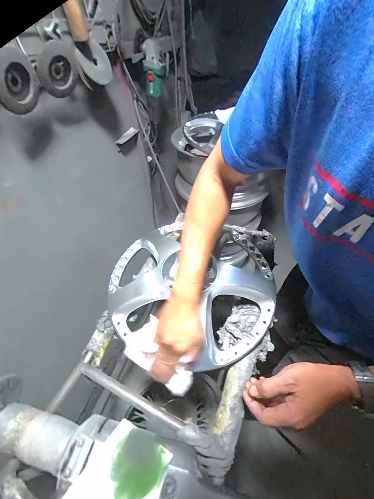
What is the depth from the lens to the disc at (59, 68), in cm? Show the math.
Edge pixels: (57, 40), (57, 98)
Real span across the view ≈ 12.3 cm
Span in pixels = 98 - 40 = 58 px
Focal length ≈ 190 px
Distance = focal length × real span / span in pixels = 190 × 12.3 / 58 = 40.3 cm
